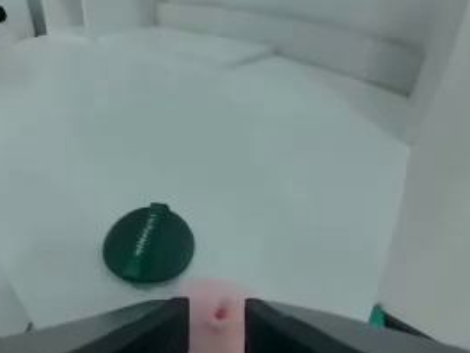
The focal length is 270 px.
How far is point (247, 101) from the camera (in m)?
0.346
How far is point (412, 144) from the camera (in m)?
0.280
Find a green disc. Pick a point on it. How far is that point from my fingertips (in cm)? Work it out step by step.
Where the fingertips would meet: at (194, 295), depth ≈ 10.7 cm
Green disc: at (148, 242), depth ≈ 15.0 cm
Ahead = object depth - fingertip depth = 15.0 - 10.7 = 4.3 cm
Right of the fingertips ≈ -2.9 cm
Down from the fingertips ≈ -1.1 cm
Straight-line distance = √(ahead² + right² + down²) = √(4.3² + (-2.9)² + (-1.1)²) = 5.3 cm
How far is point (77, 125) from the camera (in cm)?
27.9
